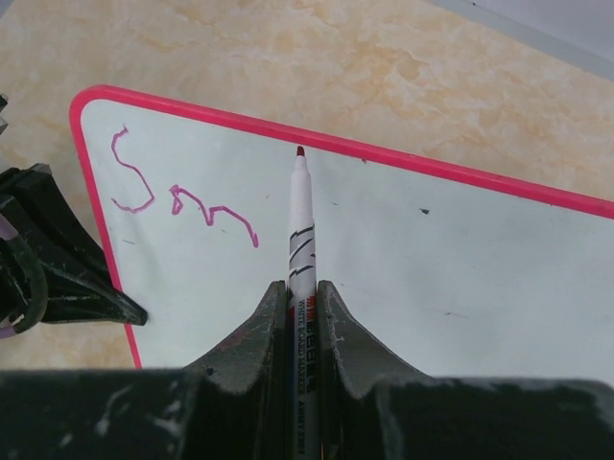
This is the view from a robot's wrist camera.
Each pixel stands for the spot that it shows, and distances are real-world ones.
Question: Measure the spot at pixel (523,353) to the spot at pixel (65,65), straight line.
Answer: 54.2 cm

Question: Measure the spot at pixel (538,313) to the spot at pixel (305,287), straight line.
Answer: 15.6 cm

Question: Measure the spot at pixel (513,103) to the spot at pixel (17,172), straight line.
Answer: 44.1 cm

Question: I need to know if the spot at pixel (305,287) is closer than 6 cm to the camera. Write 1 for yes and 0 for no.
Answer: 0

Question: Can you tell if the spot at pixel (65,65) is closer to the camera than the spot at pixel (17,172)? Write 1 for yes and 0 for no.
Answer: 0

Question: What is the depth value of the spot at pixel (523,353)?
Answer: 23.4 cm

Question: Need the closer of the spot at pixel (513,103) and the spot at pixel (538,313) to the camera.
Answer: the spot at pixel (538,313)

